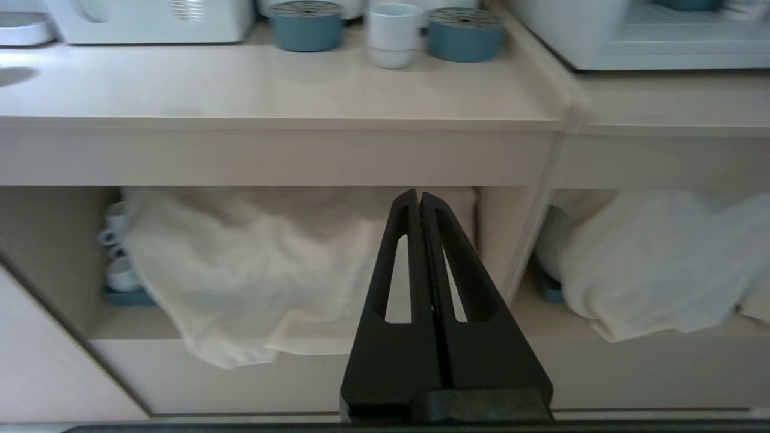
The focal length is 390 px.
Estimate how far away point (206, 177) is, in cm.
50.7
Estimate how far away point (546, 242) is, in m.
0.852
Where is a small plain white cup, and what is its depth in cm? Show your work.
Pixel: (392, 34)
Opposite edges: (365, 32), (420, 38)
Size in pixels = √((420 - 365)² + (38 - 32)²) = 55 px
Physical size ≈ 7.7 cm
Distance = focal length × physical size / size in pixels = 390 × 7.7 / 55 = 54.6 cm
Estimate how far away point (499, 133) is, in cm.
47.3
